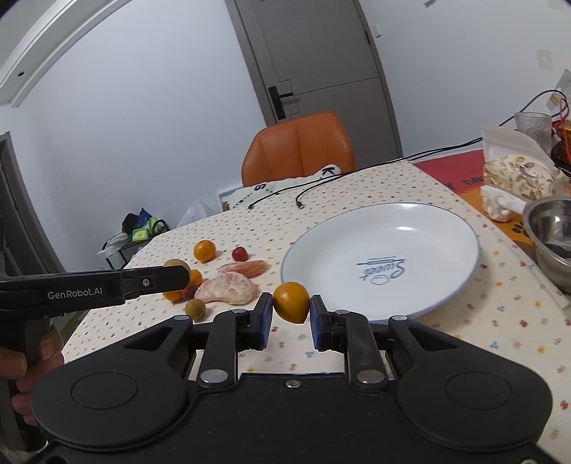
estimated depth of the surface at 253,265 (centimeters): 36
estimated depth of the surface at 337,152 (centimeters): 91
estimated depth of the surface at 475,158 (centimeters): 52
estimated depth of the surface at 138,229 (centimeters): 180
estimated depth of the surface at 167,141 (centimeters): 172
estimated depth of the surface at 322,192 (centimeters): 58
